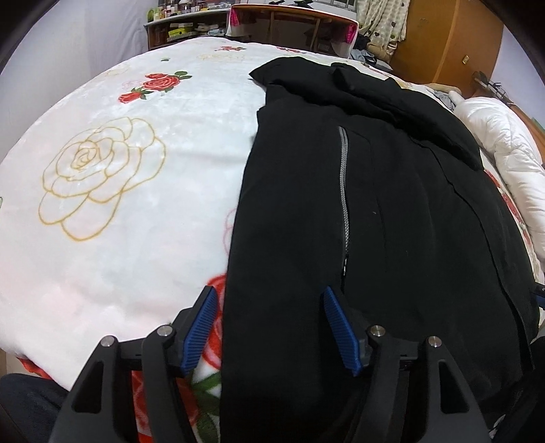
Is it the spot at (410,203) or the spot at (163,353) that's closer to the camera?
the spot at (163,353)

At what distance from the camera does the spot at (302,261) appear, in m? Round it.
0.12 m

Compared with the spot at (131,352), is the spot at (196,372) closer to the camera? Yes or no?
no

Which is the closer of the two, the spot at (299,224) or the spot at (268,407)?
the spot at (268,407)

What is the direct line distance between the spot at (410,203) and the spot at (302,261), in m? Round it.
0.12 m

